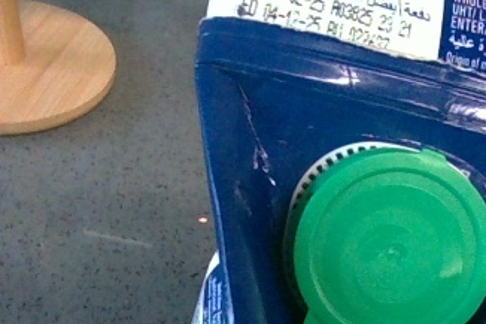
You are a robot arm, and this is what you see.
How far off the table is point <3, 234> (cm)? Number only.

0.0

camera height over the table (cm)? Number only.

23.8

